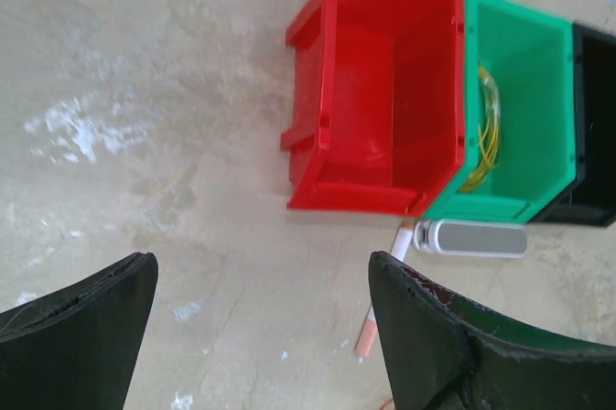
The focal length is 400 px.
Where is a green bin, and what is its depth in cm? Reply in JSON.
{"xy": [519, 38], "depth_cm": 35.5}
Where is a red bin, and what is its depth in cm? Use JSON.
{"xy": [373, 137], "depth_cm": 35.7}
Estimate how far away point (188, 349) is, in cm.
29.2
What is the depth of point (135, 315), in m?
0.126
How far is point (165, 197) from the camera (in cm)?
29.4
